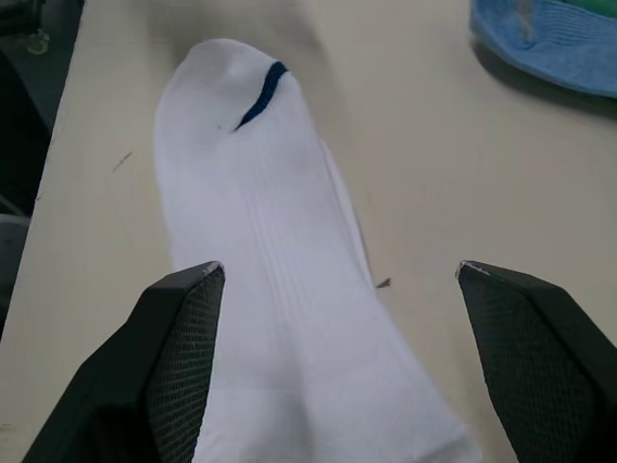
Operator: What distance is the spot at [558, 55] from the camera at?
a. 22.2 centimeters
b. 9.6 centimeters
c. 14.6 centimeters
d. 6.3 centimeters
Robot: a
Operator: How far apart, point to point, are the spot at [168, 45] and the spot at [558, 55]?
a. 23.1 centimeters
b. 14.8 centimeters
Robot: a
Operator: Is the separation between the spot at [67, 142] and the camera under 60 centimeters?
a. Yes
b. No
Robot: a
